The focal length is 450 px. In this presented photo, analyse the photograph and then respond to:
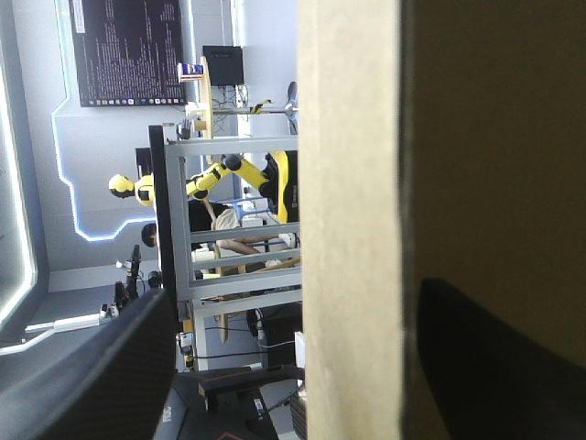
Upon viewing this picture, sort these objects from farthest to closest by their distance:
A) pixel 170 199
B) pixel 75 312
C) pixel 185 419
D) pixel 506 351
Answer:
1. pixel 75 312
2. pixel 170 199
3. pixel 185 419
4. pixel 506 351

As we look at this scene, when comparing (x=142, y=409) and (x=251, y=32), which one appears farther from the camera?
(x=251, y=32)

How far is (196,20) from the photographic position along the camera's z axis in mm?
5367

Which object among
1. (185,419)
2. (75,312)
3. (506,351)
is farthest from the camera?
(75,312)

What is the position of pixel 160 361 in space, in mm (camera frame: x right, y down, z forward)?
(-31, 39, 108)

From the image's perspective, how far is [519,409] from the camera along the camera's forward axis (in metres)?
0.071

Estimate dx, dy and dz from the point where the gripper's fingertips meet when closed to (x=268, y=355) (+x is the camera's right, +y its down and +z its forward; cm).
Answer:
(-10.0, 72.1, 204.7)

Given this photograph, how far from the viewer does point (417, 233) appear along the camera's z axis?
120mm

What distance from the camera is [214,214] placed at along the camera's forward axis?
4.152m

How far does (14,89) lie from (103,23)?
1.173 metres

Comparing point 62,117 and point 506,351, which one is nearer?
point 506,351

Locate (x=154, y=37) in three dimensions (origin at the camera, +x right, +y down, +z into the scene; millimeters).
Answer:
(-1550, -1844, 5239)

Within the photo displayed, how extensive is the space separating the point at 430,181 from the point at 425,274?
2.5 cm

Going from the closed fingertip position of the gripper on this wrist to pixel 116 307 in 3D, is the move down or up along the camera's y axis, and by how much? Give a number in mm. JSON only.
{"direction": "down", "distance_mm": 437}

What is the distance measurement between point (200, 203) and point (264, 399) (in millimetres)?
2812

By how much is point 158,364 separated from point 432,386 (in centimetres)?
6.5

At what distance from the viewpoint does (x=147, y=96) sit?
17.325ft

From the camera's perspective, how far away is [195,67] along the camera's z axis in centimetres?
515.1

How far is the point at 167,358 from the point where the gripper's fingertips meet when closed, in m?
0.034

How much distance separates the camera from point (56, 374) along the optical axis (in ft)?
0.258

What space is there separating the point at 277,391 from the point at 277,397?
17 millimetres

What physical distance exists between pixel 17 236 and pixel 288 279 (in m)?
3.849

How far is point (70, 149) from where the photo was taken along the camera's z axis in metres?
5.070

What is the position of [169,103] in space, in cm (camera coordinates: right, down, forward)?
(-140.5, -111.2, 534.4)

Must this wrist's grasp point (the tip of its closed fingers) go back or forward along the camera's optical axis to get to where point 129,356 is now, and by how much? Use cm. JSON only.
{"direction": "back", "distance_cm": 2.9}

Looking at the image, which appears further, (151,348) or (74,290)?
(74,290)

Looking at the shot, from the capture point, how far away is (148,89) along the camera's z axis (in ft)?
17.320
